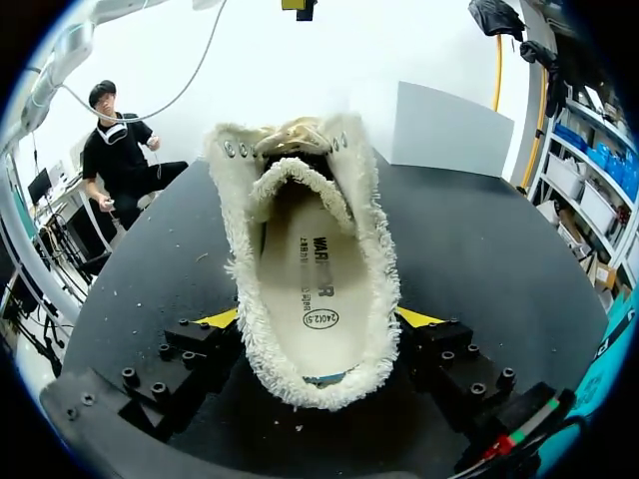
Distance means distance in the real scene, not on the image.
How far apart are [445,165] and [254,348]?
1.283ft

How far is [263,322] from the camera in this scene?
0.08m

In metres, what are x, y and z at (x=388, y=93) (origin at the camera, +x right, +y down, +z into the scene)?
(0.111, -0.234, 0.272)

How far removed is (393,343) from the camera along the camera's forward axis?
0.235 ft

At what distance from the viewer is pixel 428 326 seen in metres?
0.08

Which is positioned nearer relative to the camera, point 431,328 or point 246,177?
point 431,328

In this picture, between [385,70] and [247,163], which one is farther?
[385,70]

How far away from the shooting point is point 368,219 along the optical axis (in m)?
0.09

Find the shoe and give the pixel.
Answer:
[305, 200]

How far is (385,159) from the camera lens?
33.3 cm

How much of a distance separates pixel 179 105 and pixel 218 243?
1.73m

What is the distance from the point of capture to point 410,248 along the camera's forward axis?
0.17 metres

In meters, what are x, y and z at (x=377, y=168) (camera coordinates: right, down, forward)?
(0.088, -0.106, 0.304)

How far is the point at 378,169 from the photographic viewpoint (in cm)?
30.0

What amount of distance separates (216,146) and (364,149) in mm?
76

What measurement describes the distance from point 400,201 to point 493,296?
0.482 feet

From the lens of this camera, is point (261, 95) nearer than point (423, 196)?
No

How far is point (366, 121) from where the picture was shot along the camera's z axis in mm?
414
